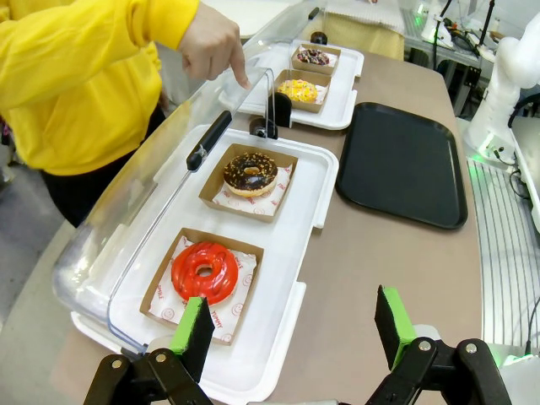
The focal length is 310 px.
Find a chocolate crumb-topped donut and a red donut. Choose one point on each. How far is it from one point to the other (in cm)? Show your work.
Chocolate crumb-topped donut: pixel (250, 175), depth ≈ 51.8 cm
Red donut: pixel (205, 255), depth ≈ 40.9 cm
Difference across the image ≈ 13.2 cm
Depth difference = 51.8 − 40.9 = 10.9 cm
Distance = √(difference across the image² + depth difference²) = √(13.2² + 10.9²) = 17.1 cm
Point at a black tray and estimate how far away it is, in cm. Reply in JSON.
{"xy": [400, 170], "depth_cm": 57.5}
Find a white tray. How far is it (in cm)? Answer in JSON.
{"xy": [242, 370], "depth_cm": 34.1}
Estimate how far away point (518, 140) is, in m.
0.775
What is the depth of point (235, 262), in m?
0.414
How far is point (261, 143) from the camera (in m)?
0.589
